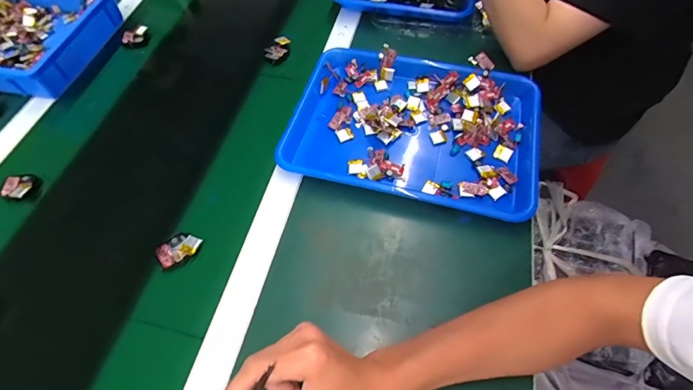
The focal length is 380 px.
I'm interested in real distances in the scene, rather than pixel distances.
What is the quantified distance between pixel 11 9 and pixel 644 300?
1.061 meters

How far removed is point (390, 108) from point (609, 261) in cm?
50.8

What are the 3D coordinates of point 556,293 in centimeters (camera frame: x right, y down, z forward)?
(19.7, 9.2, 36.0)

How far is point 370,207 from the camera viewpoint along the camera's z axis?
1.589ft

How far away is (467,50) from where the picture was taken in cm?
66.5

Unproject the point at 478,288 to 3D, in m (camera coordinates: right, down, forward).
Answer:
(0.153, 0.108, 0.444)

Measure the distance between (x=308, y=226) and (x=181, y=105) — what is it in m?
0.969

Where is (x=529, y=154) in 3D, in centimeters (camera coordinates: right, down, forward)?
(24.7, -5.5, 51.8)

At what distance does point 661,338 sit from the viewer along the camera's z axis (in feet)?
1.006

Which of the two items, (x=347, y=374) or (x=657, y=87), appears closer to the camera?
(x=347, y=374)

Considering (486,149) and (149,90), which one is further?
(149,90)

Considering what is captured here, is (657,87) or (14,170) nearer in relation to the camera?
(14,170)

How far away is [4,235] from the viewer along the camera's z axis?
50.5cm

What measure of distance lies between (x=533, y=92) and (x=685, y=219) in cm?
109.1

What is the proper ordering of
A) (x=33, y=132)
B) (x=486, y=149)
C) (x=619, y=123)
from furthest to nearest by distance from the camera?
(x=619, y=123) > (x=33, y=132) > (x=486, y=149)

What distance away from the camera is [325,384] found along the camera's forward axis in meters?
0.305

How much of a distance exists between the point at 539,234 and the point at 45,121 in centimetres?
88.6

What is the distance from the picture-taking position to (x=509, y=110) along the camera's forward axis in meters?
0.550

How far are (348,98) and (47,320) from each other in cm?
107.3

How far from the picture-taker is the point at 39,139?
0.575 meters

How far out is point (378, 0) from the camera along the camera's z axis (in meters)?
0.667

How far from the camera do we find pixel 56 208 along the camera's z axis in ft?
3.521

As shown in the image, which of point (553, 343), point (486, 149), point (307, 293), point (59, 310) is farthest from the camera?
point (59, 310)
